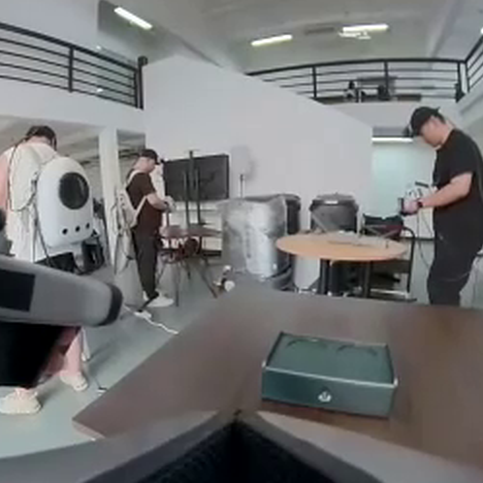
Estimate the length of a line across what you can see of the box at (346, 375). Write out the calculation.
Real size ~ 23.8 cm
Opposite edges: (265, 366), (396, 382)
Size in the image = sqrt((396 - 265)**2 + (382 - 366)**2) = 132 px
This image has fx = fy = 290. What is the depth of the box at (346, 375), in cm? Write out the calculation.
Distance from the camera = focal length * real size / size in the image = 290 * 23.8 / 132 = 52.3 cm
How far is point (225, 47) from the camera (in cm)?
683.8
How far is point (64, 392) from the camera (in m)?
1.646
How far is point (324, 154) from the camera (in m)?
3.873
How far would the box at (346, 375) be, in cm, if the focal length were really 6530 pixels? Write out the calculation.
Distance from the camera = focal length * real size / size in the image = 6530 * 23.8 / 132 = 1177.4 cm
